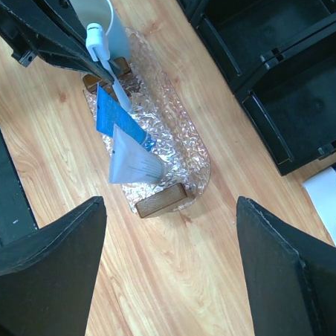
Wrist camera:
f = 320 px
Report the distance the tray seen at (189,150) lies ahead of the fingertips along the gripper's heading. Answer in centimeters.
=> 21.8 cm
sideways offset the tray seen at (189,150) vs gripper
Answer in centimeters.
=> 3.2 cm to the right
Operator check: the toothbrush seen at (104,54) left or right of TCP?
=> left
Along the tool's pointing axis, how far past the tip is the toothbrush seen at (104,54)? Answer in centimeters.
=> 17.7 cm
